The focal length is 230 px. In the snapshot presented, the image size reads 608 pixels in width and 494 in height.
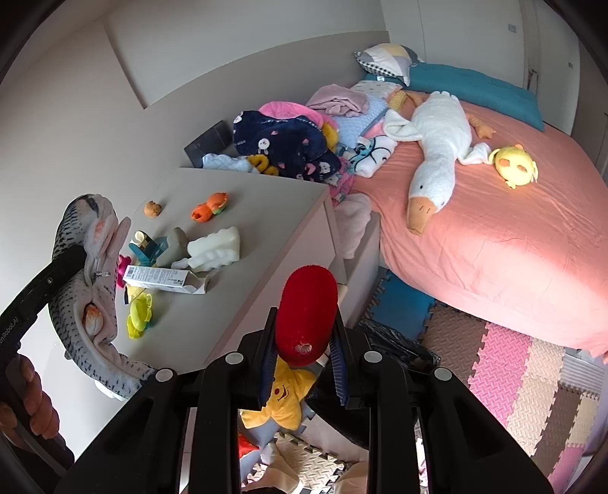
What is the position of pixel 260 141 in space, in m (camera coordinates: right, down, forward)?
(-0.120, -0.315, 0.586)

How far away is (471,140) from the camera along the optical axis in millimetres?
692

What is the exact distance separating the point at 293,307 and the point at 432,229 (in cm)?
67.9

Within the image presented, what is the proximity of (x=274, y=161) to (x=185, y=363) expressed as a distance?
0.512 metres

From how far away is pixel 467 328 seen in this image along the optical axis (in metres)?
0.787

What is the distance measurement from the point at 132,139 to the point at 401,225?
829mm

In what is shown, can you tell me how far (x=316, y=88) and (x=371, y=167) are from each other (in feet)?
2.047

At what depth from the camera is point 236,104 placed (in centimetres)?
66.3

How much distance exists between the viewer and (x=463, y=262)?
0.636m

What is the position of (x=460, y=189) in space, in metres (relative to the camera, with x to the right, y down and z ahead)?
(0.526, -0.224, 0.635)

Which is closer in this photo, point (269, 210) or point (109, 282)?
point (109, 282)

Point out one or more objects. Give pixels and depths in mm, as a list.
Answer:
- yellow-green toy (139, 315): 263 mm
- plush goose (437, 148): 647 mm
- black trash bag (395, 346): 726 mm
- red fuzzy oblong toy (306, 312): 95 mm
- bed (494, 228): 538 mm
- orange toy (209, 201): 371 mm

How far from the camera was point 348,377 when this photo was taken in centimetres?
7.0

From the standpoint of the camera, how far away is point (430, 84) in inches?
43.12

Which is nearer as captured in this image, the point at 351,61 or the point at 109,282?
the point at 109,282

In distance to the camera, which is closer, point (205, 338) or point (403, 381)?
point (403, 381)

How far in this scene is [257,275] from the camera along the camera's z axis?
291 millimetres

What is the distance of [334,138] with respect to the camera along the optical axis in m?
0.640
